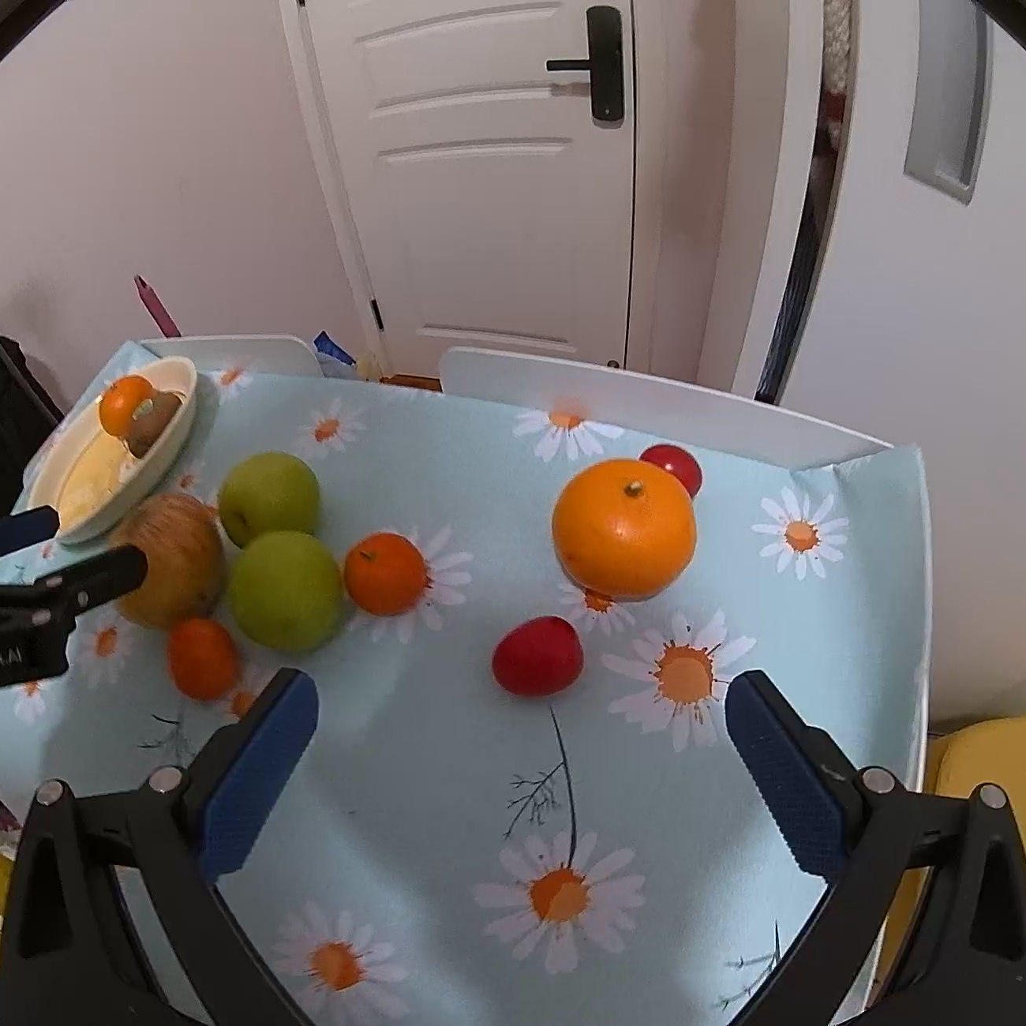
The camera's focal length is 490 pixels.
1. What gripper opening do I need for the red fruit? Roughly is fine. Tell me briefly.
Best guess: 4 cm.
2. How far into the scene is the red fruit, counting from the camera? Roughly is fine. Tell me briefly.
Looks like 18 cm.
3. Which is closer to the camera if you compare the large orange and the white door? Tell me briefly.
Looks like the large orange.
